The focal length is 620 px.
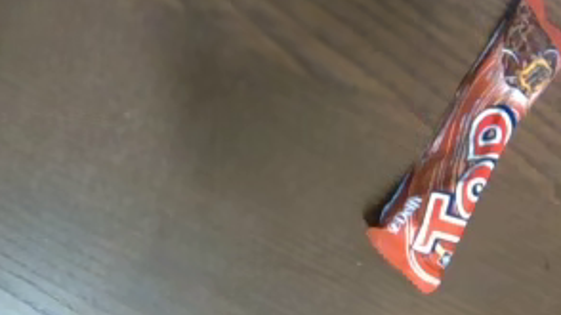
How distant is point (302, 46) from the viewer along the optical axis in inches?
13.96

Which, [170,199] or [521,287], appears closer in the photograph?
[170,199]

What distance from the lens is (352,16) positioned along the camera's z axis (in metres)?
0.363

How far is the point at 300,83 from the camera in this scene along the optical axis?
13.88 inches

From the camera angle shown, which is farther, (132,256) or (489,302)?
(489,302)

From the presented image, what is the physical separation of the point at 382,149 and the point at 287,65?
7.2 centimetres

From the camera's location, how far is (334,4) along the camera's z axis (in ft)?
1.184

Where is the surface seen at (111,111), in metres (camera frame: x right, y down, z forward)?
(-0.090, -0.024, 0.328)

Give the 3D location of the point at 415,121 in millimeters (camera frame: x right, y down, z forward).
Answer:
(76, -20, 365)

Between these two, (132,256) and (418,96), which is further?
(418,96)

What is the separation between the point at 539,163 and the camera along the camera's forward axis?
0.379 meters

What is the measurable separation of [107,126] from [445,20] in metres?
0.203

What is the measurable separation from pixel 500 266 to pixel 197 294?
0.586 feet

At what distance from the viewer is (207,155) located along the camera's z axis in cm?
33.7

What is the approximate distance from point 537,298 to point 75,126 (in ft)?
0.928

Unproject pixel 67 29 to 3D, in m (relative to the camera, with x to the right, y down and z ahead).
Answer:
(-0.113, -0.067, 0.327)

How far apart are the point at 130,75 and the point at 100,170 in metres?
0.054

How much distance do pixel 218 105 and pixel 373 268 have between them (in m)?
0.125

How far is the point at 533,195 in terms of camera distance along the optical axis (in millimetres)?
377

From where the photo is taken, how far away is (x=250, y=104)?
345 mm

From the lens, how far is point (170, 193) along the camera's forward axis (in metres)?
0.331
